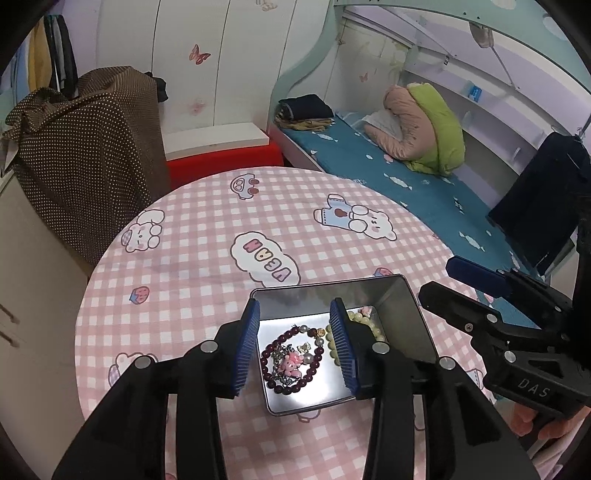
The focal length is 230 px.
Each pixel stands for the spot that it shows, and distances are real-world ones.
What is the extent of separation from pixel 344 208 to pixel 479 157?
5.347 feet

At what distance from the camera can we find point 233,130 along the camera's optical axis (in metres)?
1.240

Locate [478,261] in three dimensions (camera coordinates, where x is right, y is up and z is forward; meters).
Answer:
(0.832, -0.062, 0.802)

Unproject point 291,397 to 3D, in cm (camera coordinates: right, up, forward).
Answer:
(-0.5, -13.4, 17.4)

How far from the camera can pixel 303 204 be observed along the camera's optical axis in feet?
1.155

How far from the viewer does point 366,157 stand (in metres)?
1.204

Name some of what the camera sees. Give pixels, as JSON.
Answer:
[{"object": "dark red bracelet", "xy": [292, 360]}]

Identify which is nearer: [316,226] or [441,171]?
[316,226]

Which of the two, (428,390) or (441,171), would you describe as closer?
(428,390)

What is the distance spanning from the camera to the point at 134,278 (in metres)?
0.218

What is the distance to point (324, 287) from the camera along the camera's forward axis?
0.609 feet

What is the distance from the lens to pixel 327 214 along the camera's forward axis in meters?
0.347

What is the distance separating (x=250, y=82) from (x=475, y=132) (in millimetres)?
1587

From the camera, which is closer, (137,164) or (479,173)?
(137,164)

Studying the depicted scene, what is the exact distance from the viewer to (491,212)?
1.059 metres

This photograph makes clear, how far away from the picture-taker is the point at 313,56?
112.3 cm

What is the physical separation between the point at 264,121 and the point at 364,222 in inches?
55.13

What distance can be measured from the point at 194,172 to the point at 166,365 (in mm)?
1218
